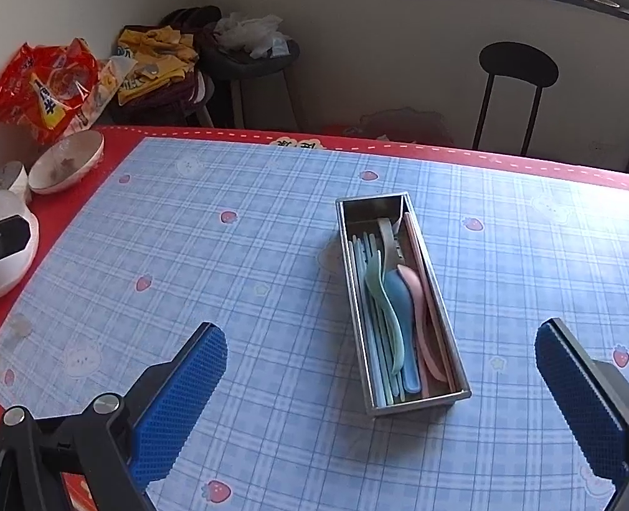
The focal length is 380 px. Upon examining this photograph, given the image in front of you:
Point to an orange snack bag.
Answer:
[42, 89]

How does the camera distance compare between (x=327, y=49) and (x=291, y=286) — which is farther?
(x=327, y=49)

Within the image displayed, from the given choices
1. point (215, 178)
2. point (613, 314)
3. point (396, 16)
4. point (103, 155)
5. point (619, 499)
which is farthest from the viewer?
point (396, 16)

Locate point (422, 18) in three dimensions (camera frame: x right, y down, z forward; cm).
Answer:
(32.3, -75.5, 101.8)

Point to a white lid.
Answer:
[11, 276]

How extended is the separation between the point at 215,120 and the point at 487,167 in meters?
0.87

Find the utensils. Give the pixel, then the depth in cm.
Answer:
(400, 304), 40.3 cm

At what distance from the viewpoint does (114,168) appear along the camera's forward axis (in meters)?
0.69

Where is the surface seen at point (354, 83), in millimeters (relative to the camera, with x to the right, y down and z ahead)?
(128, -607, 1259)

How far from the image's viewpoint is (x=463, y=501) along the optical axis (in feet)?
0.92

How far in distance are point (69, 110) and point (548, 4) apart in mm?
1365

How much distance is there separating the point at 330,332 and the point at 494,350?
0.18m

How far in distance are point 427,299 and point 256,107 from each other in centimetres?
122.7

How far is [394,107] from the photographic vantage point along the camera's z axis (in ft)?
4.22

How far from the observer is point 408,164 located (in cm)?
59.5

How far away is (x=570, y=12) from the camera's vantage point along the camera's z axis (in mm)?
824

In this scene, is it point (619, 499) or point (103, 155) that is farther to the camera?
point (103, 155)

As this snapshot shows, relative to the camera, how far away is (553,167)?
0.55m

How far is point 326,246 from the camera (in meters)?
0.50

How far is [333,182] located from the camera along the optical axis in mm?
585

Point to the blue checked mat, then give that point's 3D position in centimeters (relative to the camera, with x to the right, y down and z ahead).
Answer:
[231, 285], at (-10.4, 3.9, 47.6)
